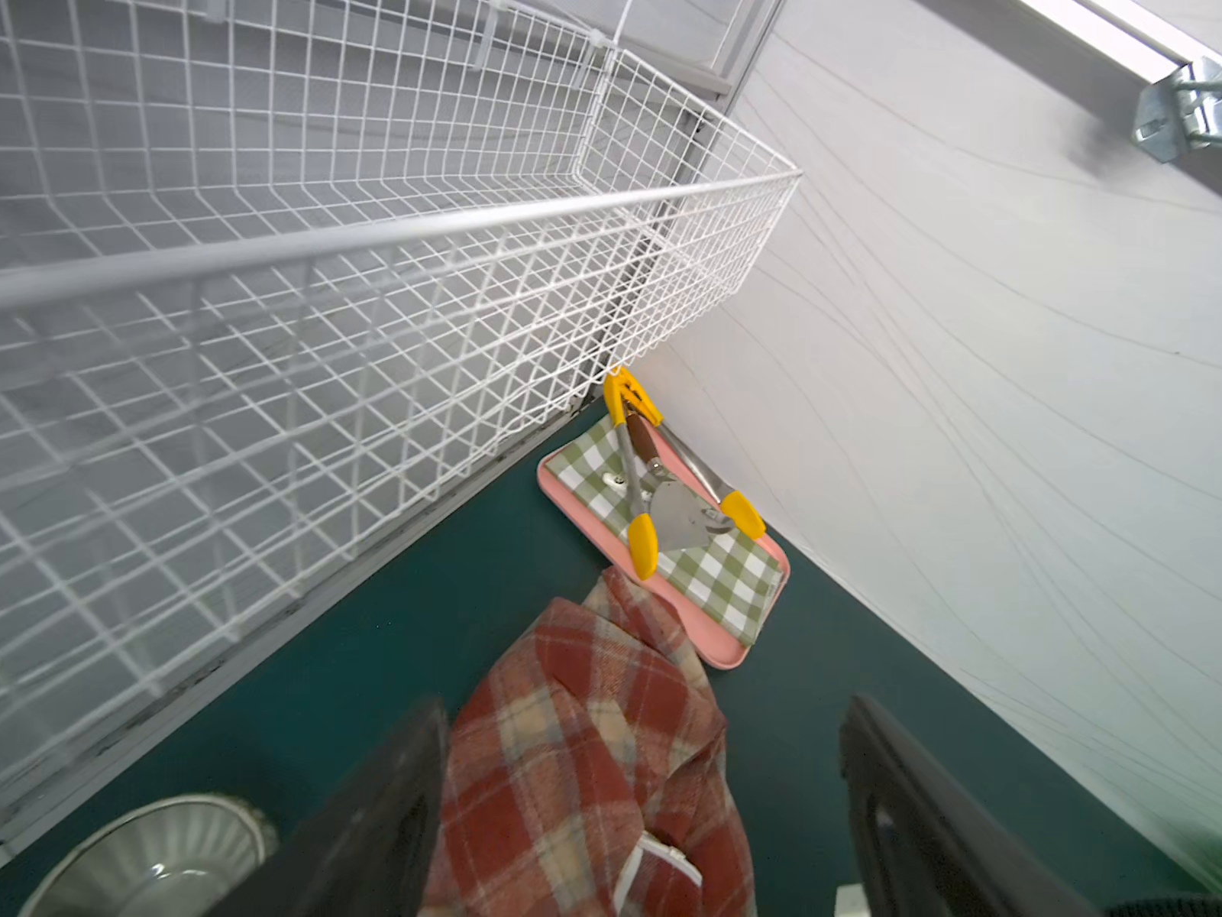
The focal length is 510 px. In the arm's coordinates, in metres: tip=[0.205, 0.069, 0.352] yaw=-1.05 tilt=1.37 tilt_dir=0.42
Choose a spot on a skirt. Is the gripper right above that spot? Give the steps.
Skirt: at (578, 779)
Spot straight below the gripper: below the image
Offset right in the image ≈ 0.090 m
Offset up in the image ≈ 0.101 m
Image right, in the arm's axes = (cos(yaw), sin(yaw)) = (cos(-1.05), sin(-1.05)) = (0.498, -0.867)
Image up, in the arm's axes = (-sin(yaw), cos(yaw)) = (0.867, 0.498)
Move = offset right × image right + offset up × image up = 0.090 × (0.498, -0.867) + 0.101 × (0.867, 0.498) = (0.132, -0.028) m
Goal = tip + move = (0.205, 0.069) + (0.132, -0.028) = (0.337, 0.041) m
Length of the move = √(0.132² + (-0.028)²) = 0.135 m
Lined up (within 0.02 m)? 0.135 ≥ 0.02, so no
